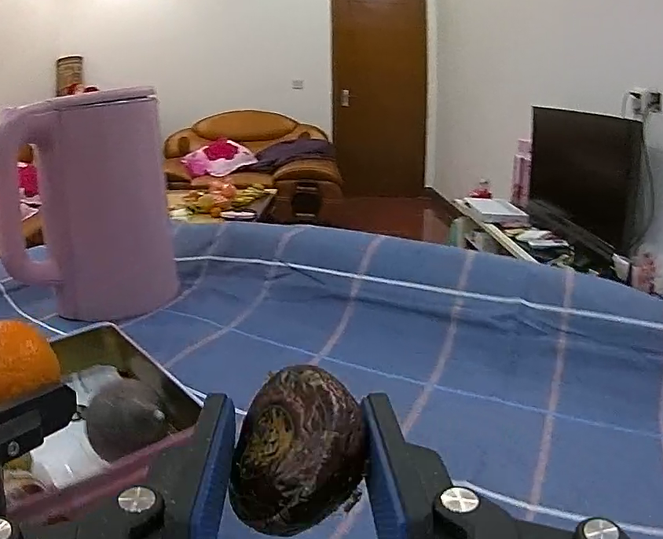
Tell me if the black television at pixel [586, 174] is nearer to the camera than 4 ft.
no
Which object lies further away from the lens, the brown wooden door at pixel [378, 88] or the spot at pixel [119, 247]? Reply in plain English.
Between the brown wooden door at pixel [378, 88] and the spot at pixel [119, 247], the greater distance from the camera belongs to the brown wooden door at pixel [378, 88].
What's the straight distance from the black television at pixel [586, 174] over to the brown wooden door at pixel [378, 88] in feet? A rough figure will do. Reply in plain English.
distance from the black television at pixel [586, 174] to the brown wooden door at pixel [378, 88] is roughly 10 ft
For this image, is the camera closer to the spot at pixel [250, 265] or not, when compared with the spot at pixel [204, 168]?
yes
how far between the spot at pixel [578, 23] and the spot at pixel [503, 41]
(in feet) A rough figure will do. Reply in plain English.
The segment joining the spot at pixel [578, 23] and the spot at pixel [503, 41] has a length of 3 ft.
Calculate the distance from the spot at pixel [204, 168] to the spot at pixel [250, 265]. (in feet) A rough figure will do. Reply in plain English.
The real-world distance between the spot at pixel [204, 168] and the spot at pixel [250, 265] is approximately 10 ft.
